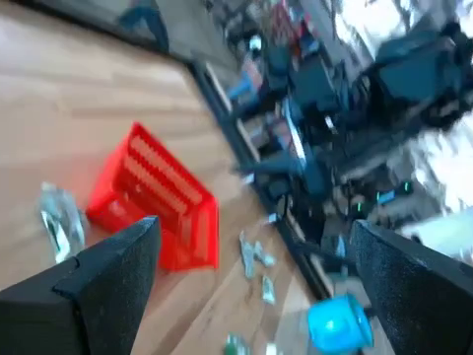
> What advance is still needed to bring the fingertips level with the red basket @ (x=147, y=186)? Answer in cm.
Roughly 27.0 centimeters.
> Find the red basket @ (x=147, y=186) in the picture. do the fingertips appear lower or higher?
In the picture, the fingertips appear lower than the red basket @ (x=147, y=186).
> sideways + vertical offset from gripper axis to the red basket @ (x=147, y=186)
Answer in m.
Move 0.115 meters to the left and 0.086 meters down.
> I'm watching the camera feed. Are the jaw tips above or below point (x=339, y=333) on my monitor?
In the picture, the jaw tips are above point (x=339, y=333).
